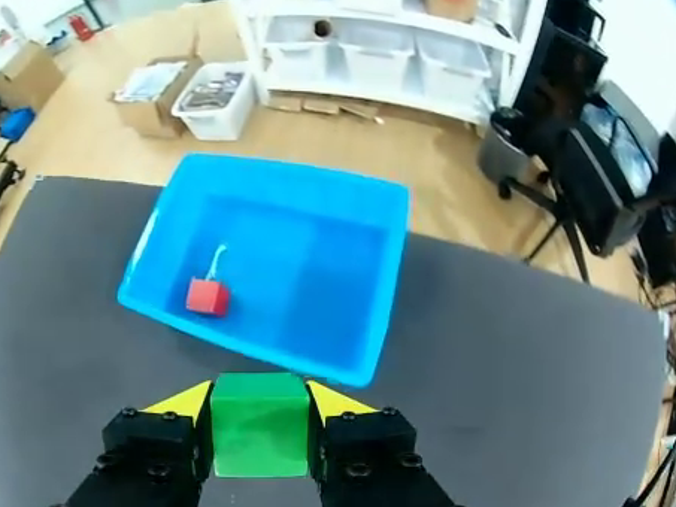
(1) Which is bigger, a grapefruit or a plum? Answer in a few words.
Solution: A grapefruit is bigger.
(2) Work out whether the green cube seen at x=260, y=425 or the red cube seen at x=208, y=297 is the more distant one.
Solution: the red cube
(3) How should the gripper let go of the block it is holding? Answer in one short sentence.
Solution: Lower it gently onto a surface before opening the jaws.
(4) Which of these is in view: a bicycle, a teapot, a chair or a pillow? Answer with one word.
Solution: Chair
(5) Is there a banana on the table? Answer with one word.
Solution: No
